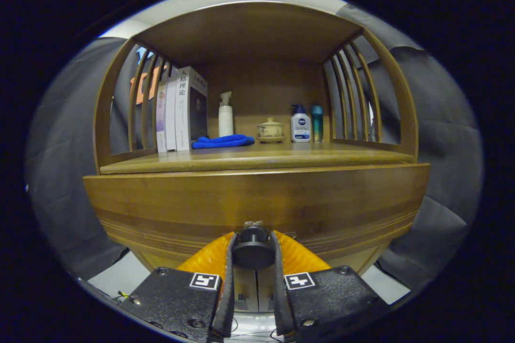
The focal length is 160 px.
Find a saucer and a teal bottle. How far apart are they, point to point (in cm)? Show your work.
Saucer: pixel (270, 140), depth ≈ 42.9 cm
Teal bottle: pixel (317, 123), depth ≈ 46.0 cm
Difference in the image plane ≈ 18.0 cm
Depth difference = 46.0 - 42.9 = 3.1 cm
Straight-line distance = √(difference in the image plane² + depth difference²) = √(18.0² + 3.1²) = 18.3 cm
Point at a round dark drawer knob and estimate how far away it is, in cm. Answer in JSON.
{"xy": [252, 247], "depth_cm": 10.6}
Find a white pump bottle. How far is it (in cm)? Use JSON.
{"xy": [225, 114], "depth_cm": 43.6}
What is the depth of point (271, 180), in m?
0.15
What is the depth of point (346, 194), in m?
0.16
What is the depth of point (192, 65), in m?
0.39
